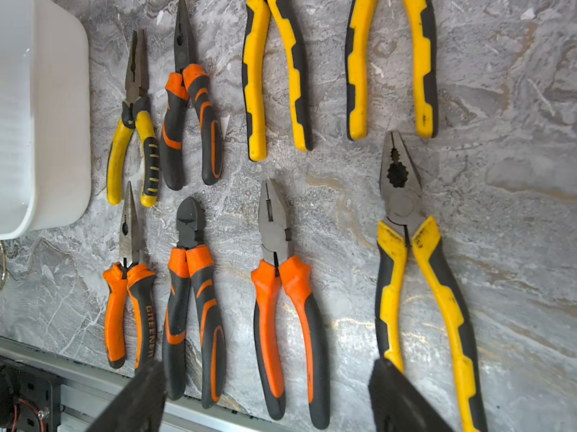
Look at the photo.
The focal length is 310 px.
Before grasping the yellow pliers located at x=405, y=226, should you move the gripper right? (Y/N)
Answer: Y.
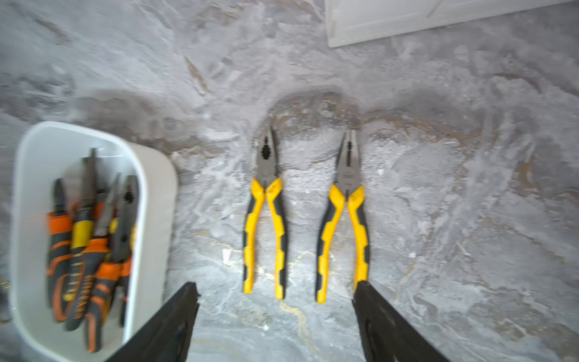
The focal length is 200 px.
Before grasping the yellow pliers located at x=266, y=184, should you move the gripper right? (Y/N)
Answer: N.
